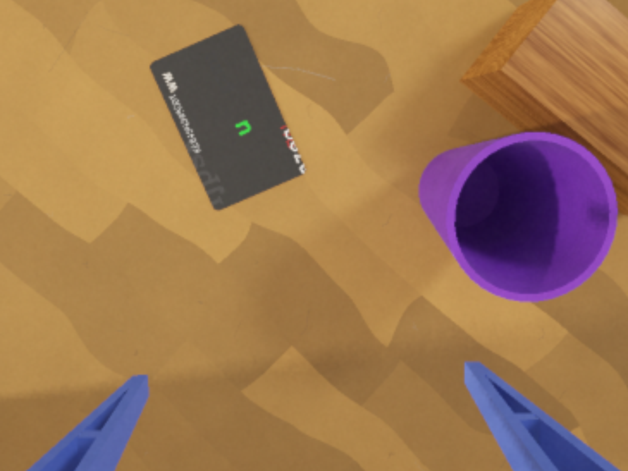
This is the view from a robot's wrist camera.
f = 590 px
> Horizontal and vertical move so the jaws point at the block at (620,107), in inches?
right 5.4 and up 2.5
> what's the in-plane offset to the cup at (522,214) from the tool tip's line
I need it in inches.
right 4.2 and up 0.4
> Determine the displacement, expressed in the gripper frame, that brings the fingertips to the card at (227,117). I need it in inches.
left 1.5, up 2.2 and forward 7.2
